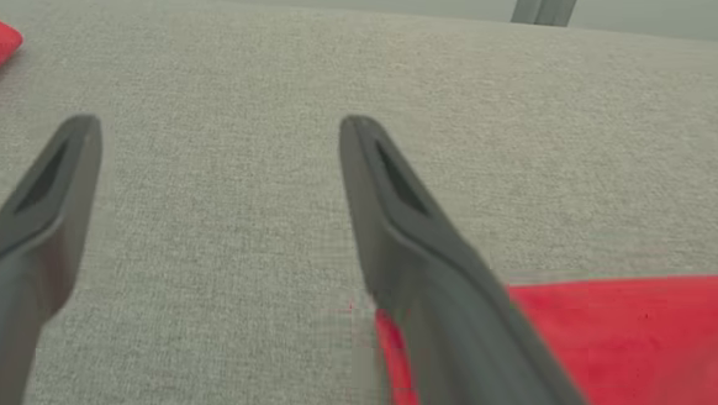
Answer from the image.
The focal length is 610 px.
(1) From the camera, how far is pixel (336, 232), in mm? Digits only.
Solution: 278
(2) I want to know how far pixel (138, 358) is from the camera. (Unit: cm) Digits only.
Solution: 21.7
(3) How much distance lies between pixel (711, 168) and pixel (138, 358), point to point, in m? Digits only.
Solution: 0.305
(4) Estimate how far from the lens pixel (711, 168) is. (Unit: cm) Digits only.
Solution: 36.5
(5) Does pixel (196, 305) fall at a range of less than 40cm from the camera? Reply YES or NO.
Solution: YES
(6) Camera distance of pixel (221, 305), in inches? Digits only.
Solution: 9.4
